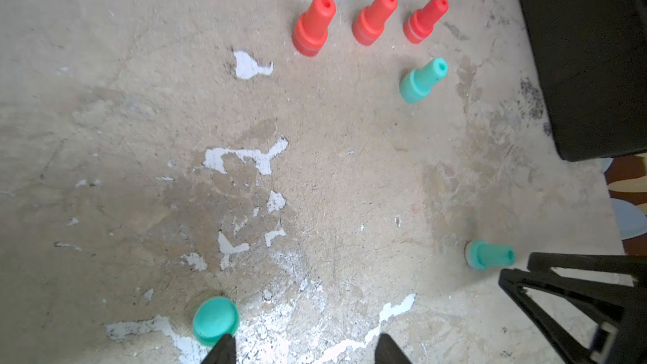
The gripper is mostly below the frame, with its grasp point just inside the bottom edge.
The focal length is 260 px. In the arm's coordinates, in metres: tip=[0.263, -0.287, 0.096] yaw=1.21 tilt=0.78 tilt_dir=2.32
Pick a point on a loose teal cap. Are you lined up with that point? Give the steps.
Loose teal cap: pixel (216, 321)
Spot straight below the gripper: (257, 311)
Gap right in the image ≈ -0.026 m
Gap up in the image ≈ -0.002 m
Image right, in the arm's axes = (cos(yaw), sin(yaw)) = (cos(1.21), sin(1.21)) = (0.353, 0.936)
Image up, in the arm's axes = (-sin(yaw), cos(yaw)) = (-0.936, 0.353)
Move = gap right × image right + gap up × image up = -0.026 × (0.353, 0.936) + (-0.002) × (-0.936, 0.353) = (-0.007, -0.025) m
Goal = tip + move = (0.263, -0.287) + (-0.007, -0.025) = (0.256, -0.312) m
Distance to move = √((-0.007)² + (-0.025)²) = 0.026 m
Lined up (within 0.02 m)? 0.026 ≥ 0.02, so no
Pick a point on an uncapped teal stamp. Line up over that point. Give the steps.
Uncapped teal stamp: pixel (487, 255)
Spot straight below the gripper: (257, 311)
Gap right in the image ≈ 0.205 m
Gap up in the image ≈ 0.035 m
Image right, in the arm's axes = (cos(yaw), sin(yaw)) = (cos(1.21), sin(1.21)) = (0.353, 0.936)
Image up, in the arm's axes = (-sin(yaw), cos(yaw)) = (-0.936, 0.353)
Move = gap right × image right + gap up × image up = 0.205 × (0.353, 0.936) + 0.035 × (-0.936, 0.353) = (0.040, 0.204) m
Goal = tip + move = (0.263, -0.287) + (0.040, 0.204) = (0.303, -0.083) m
Distance to move = √(0.040² + 0.204²) = 0.208 m
Already lined up (within 0.02 m)? 0.208 ≥ 0.02, so no
